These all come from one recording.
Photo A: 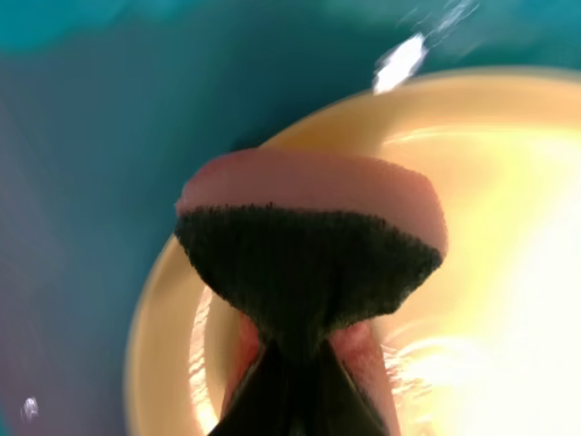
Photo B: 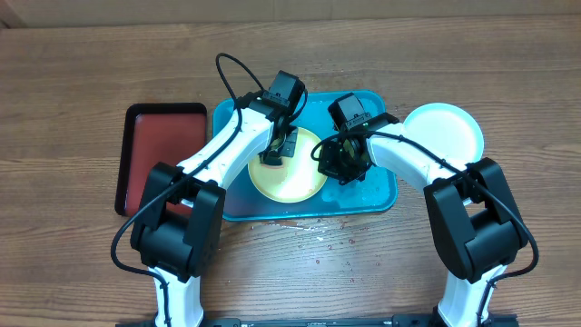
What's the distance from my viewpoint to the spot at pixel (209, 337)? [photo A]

131 millimetres

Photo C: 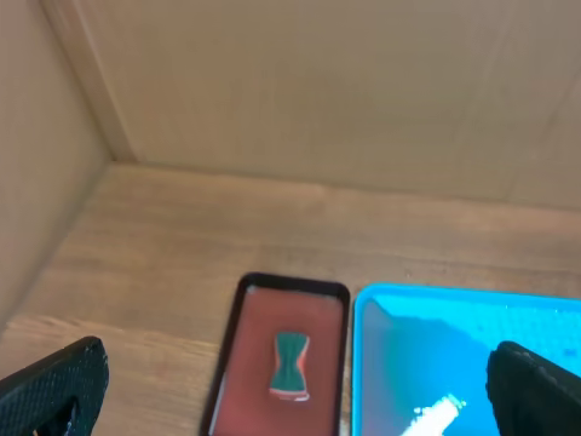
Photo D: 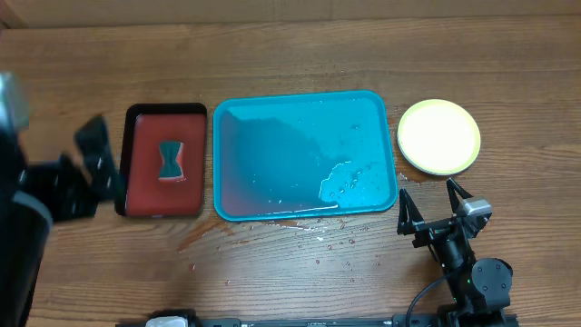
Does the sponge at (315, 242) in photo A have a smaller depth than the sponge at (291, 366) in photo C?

Yes

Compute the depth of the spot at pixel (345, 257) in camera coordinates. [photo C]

736 millimetres

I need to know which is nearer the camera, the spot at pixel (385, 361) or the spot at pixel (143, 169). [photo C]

The spot at pixel (385, 361)

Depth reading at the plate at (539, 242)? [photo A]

116 millimetres

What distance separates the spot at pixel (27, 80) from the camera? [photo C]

678 millimetres

